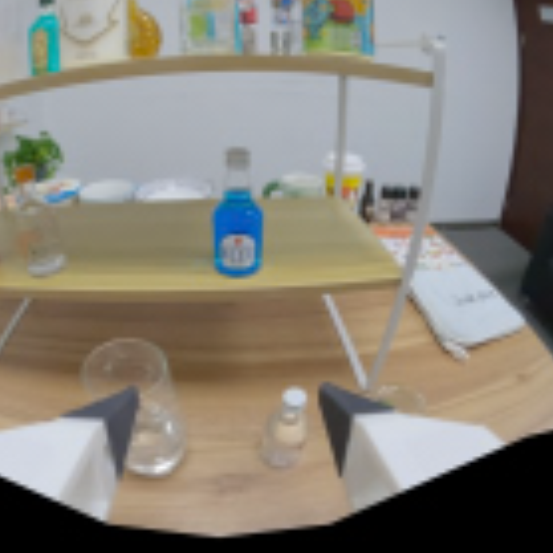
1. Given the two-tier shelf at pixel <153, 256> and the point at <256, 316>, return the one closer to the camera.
The two-tier shelf at pixel <153, 256> is nearer the lens.
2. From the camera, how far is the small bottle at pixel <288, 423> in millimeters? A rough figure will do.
It's about 264 mm away.
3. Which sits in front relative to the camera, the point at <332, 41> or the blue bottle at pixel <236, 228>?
The point at <332, 41> is in front.
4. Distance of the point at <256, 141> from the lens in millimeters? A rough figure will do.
I'd estimate 1959 mm.
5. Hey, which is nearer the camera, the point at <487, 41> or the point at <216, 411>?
The point at <216, 411> is closest.
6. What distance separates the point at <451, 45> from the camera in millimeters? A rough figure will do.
Its depth is about 1792 mm.
